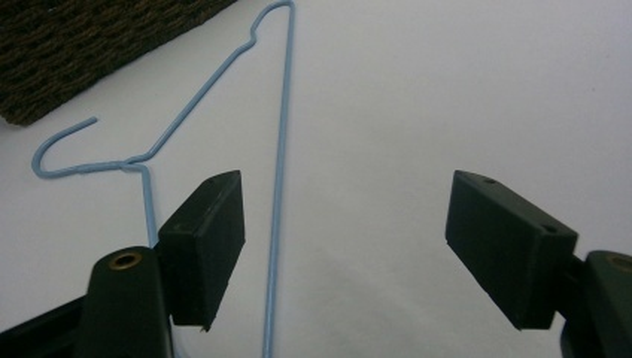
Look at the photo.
**From this vantage point, how far off is the spot at 339,114?
A: 14 cm B: 41 cm C: 69 cm D: 24 cm**
D

**What's the depth to the spot at 574,194?
A: 36 cm B: 18 cm**
B

**The spot at 198,231 and the spot at 339,114: distance?
A: 33 cm B: 18 cm**
B

**Guess how far the spot at 380,300 is from the lens.
A: 16 cm B: 34 cm**
A

**How far from the camera would you say the spot at 543,15 is?
A: 10 cm B: 6 cm C: 27 cm D: 16 cm**
C

**depth from camera for the spot at 198,231
A: 10 cm B: 7 cm**
B

**How much is the distance from the spot at 574,194 to the spot at 562,270?
A: 24 cm B: 14 cm**
B

